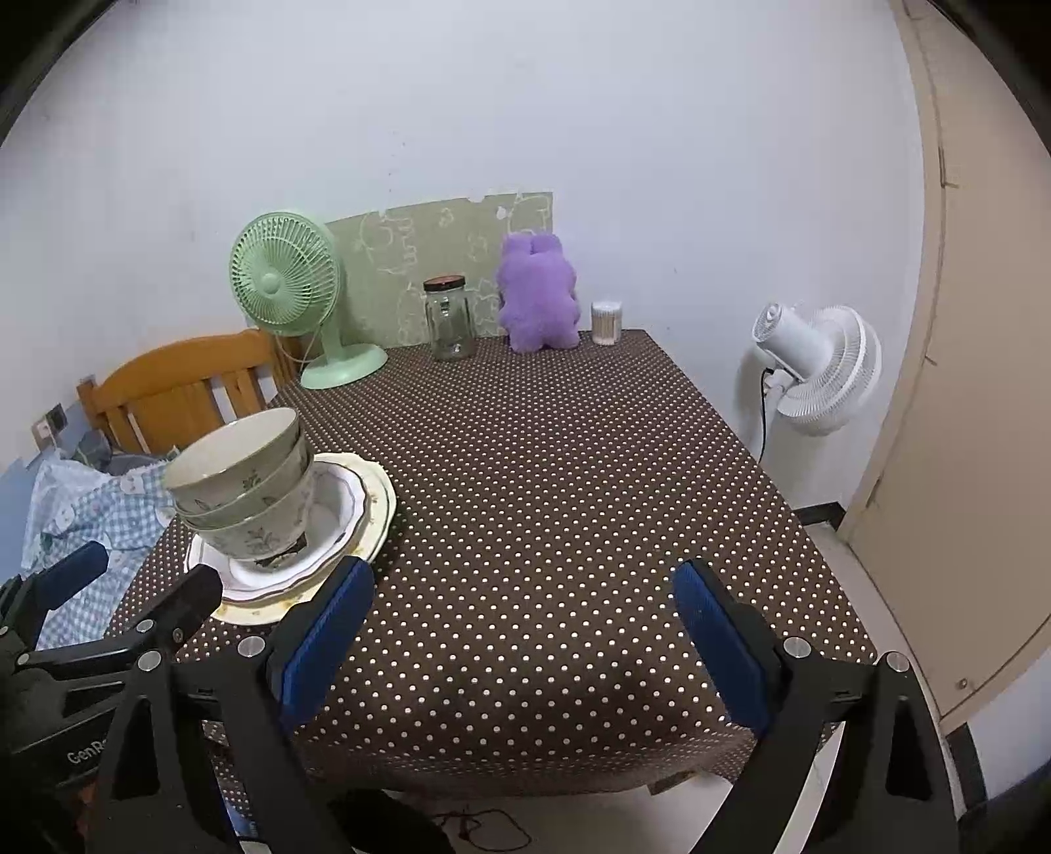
> Suppose the purple plush toy stays put and the green fan near column 286, row 268 is blown toward it. Would the green fan near column 286, row 268 drift to the right in the photo?
Yes
> In a photo editor, should I drag the white fan near column 829, row 360 left or right to bring it horizontally closer to the purple plush toy?
Left
> With a barrier placed midway between the green fan near column 286, row 268 and the white fan near column 829, row 360, which side of it in the image, right or left, would the arm reach to grab the white fan near column 829, row 360?
Right
